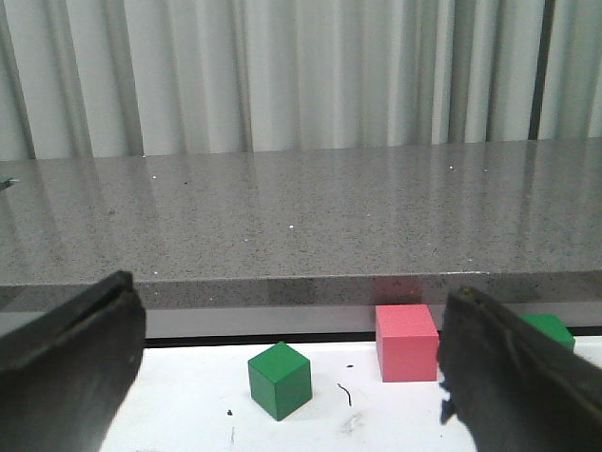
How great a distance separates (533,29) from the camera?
102.9 centimetres

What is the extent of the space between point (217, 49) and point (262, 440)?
2.921 ft

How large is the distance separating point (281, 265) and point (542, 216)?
404 millimetres

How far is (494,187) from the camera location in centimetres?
83.2

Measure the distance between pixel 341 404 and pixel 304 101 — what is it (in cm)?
81.5

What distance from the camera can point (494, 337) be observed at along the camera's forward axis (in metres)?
0.087

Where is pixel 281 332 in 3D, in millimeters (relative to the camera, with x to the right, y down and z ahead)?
(-25, 136, 602)

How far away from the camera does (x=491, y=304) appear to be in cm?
9.2

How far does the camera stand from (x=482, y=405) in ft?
0.304

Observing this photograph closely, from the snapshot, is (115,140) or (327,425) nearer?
(327,425)

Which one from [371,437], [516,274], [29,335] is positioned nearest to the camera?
[29,335]

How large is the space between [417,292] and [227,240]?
0.275 m

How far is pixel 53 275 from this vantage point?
60.0cm

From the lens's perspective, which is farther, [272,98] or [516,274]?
[272,98]

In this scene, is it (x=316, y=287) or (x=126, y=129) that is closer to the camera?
(x=316, y=287)

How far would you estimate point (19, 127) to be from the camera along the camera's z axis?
118.9cm

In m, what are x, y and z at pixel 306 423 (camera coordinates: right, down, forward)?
(0.006, 0.198, 0.482)

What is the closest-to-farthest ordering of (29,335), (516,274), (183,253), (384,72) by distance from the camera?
1. (29,335)
2. (516,274)
3. (183,253)
4. (384,72)

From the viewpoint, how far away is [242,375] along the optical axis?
21.76 inches

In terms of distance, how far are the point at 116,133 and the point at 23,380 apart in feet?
3.985

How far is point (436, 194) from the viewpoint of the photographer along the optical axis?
0.810 metres

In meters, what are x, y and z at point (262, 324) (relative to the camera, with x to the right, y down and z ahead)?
(-0.048, 0.125, 0.598)

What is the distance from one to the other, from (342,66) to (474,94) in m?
0.322
